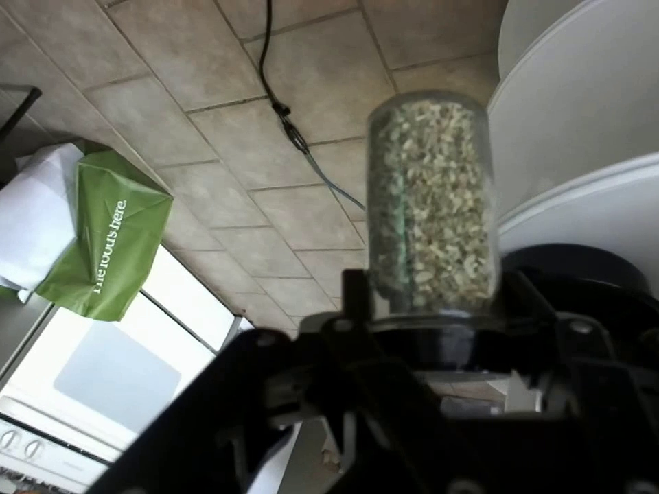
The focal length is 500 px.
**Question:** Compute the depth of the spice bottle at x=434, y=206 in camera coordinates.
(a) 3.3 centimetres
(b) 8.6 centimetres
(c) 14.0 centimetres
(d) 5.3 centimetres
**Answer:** (c)

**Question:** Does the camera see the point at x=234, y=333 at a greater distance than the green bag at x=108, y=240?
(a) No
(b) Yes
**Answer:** (b)

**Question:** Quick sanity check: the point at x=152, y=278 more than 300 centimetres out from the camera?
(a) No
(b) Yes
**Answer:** (a)

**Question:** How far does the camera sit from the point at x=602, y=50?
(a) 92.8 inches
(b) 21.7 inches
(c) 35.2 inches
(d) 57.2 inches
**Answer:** (b)

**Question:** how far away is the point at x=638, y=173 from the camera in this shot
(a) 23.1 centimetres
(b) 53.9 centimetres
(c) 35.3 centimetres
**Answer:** (c)

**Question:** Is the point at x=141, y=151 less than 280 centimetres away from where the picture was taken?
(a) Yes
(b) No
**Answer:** (a)

